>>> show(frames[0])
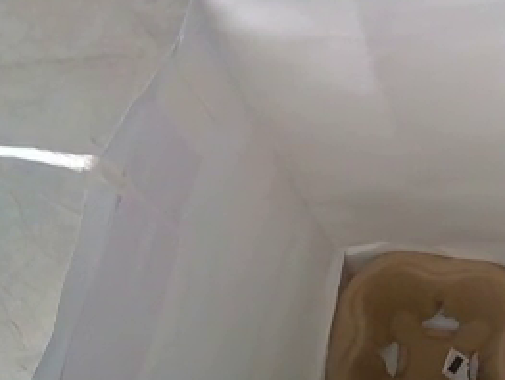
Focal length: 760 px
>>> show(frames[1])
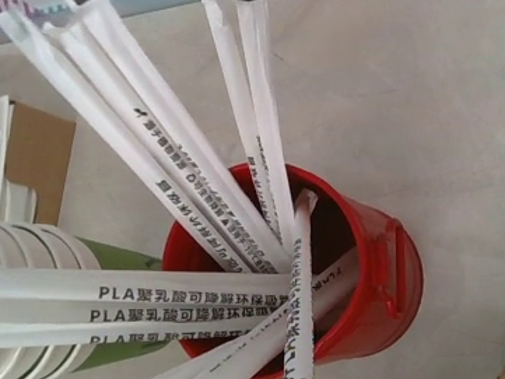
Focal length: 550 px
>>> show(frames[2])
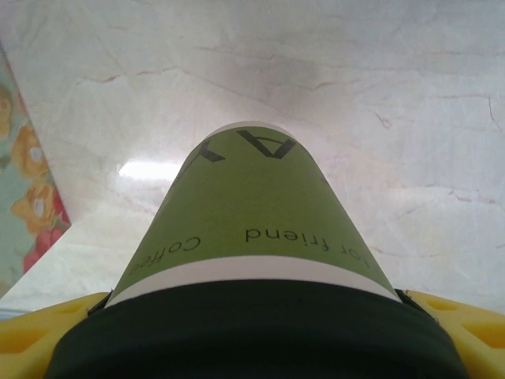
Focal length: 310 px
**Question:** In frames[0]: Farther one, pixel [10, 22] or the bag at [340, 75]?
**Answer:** pixel [10, 22]

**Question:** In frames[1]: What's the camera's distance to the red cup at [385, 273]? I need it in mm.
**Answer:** 222

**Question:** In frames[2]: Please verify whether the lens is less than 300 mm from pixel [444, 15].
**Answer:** yes

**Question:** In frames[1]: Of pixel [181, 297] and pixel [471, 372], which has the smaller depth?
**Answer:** pixel [181, 297]

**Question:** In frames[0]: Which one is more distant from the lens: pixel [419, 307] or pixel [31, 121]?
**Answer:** pixel [31, 121]

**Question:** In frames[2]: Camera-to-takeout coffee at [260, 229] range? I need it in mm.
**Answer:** 69

